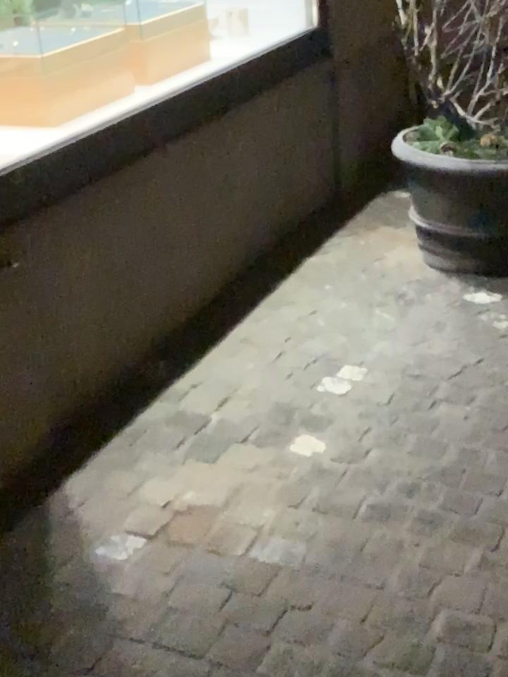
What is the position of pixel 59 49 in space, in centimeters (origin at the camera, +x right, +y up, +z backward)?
(-53, 79, -321)

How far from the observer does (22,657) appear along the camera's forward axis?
202 cm

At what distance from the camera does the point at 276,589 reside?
86.8 inches

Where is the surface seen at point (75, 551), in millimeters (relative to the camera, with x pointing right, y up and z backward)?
(-365, -438, -2325)

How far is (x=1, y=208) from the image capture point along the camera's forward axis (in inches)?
101

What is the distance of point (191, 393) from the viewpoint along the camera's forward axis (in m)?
3.03

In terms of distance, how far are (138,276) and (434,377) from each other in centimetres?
87

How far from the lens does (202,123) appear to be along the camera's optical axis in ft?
11.4

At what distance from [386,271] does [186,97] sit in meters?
0.97

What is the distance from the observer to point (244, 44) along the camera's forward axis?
4005mm

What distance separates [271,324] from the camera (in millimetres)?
3458

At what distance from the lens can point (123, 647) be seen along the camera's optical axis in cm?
204

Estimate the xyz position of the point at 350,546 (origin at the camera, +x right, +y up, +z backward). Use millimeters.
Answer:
(201, -438, -2340)

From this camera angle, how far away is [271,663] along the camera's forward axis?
200cm
